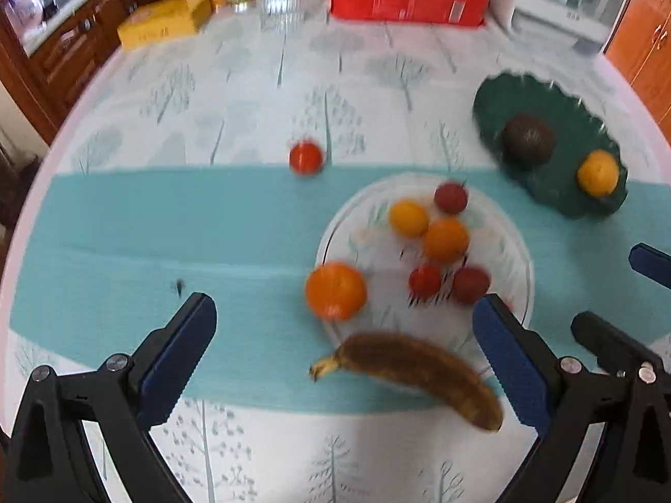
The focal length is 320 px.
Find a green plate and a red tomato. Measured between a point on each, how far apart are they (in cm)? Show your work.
Green plate: at (506, 95), depth ≈ 36.8 cm
Red tomato: at (306, 155), depth ≈ 29.6 cm
Difference in the image plane ≈ 27.7 cm
Depth difference = 36.8 − 29.6 = 7.2 cm
Straight-line distance = √(difference in the image plane² + depth difference²) = √(27.7² + 7.2²) = 28.6 cm
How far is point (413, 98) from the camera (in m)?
0.375
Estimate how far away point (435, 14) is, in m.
0.462
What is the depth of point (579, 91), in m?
0.418
